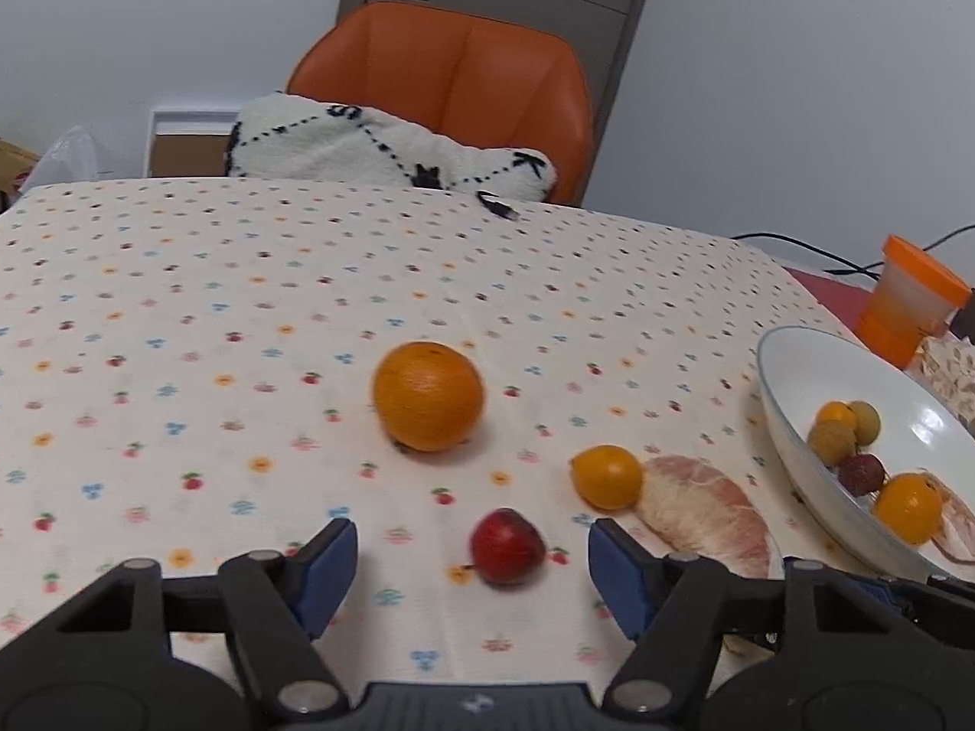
the tiny orange fruit near (606, 476) is the destination; in depth from the camera, the white plate near (807, 369) goes closer
To reach the red fruit near (504, 545), the white plate near (807, 369) would have to move horizontally in the image, toward the left.
Shifting the red fruit near (504, 545) onto where the tiny orange fruit near (606, 476) is means going, along the camera's axes, 4.0 cm to the right, 1.5 cm up and 4.1 cm forward.
Toward the white plate near (807, 369), the red fruit near (504, 545) must move in the image in this vertical direction: up.
